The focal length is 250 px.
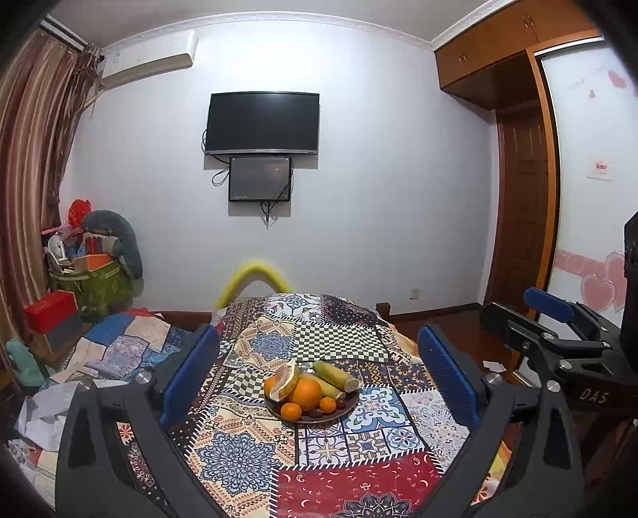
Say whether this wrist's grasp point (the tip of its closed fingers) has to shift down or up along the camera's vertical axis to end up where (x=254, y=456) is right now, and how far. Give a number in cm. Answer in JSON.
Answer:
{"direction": "down", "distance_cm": 28.3}

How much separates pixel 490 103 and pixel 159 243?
115.76 inches

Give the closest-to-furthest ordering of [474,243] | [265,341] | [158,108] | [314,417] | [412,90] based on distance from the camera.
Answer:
[314,417]
[265,341]
[158,108]
[412,90]
[474,243]

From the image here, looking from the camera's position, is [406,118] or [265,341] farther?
[406,118]

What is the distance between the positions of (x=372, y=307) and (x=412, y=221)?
0.740 m

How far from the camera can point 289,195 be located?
1.500m

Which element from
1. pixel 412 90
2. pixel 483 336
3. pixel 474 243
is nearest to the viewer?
pixel 412 90

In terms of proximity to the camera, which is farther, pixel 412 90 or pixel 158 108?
pixel 412 90

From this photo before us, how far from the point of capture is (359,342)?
2.214ft

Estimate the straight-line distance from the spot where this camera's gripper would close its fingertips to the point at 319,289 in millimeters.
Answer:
1639

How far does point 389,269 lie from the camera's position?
1.830 metres

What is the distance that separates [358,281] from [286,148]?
3.473 ft

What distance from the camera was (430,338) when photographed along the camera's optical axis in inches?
3.83

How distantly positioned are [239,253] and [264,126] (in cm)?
84.6

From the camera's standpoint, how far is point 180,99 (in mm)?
1249

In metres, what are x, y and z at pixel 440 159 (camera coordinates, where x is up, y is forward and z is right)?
(0.781, 1.697, 0.975)

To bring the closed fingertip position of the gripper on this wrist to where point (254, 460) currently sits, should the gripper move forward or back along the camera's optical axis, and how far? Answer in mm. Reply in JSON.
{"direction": "forward", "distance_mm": 145}

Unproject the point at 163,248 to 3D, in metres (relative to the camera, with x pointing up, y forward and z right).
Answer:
(0.059, 1.460, -1.090)

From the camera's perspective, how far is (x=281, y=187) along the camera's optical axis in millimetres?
1468

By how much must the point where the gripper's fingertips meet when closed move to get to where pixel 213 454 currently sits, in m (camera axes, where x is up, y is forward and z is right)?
(-0.273, 0.130, -0.165)

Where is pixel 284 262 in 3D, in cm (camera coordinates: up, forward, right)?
(-4.0, 166.2, -23.8)

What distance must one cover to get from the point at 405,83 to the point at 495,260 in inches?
68.94

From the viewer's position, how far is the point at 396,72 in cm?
146.7

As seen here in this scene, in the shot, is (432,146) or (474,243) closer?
(432,146)

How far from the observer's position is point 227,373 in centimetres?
49.1

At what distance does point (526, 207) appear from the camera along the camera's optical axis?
1.471 meters

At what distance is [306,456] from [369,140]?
5.730 ft
